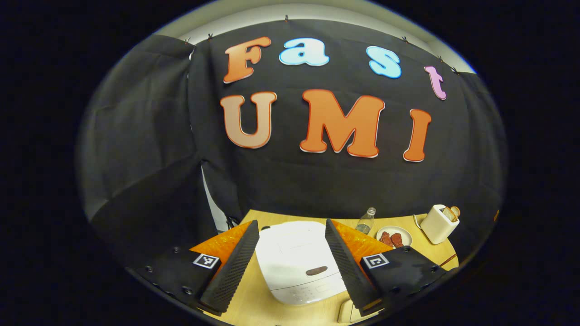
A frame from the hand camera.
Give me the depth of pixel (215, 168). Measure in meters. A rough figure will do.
0.86

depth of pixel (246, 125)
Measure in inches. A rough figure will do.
26

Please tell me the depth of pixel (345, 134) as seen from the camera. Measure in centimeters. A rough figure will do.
58

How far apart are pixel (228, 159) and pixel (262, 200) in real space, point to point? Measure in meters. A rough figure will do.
0.36

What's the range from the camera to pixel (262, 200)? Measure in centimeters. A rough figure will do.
84

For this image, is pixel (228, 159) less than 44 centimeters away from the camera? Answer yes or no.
No.

